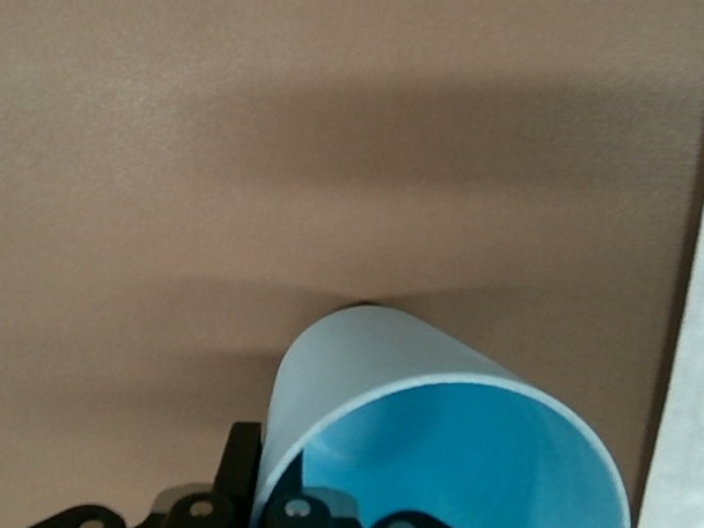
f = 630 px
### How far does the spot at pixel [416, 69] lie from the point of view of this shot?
18.7cm.

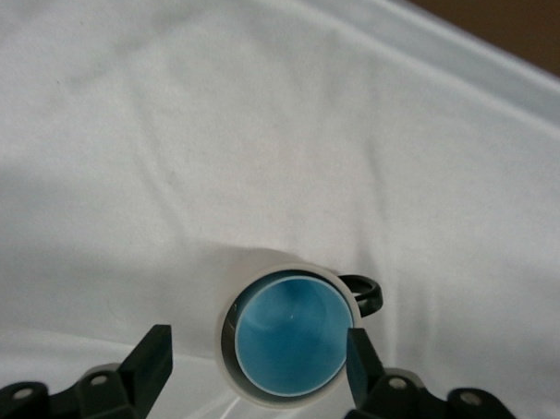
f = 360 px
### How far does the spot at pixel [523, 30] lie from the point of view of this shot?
33.3cm.

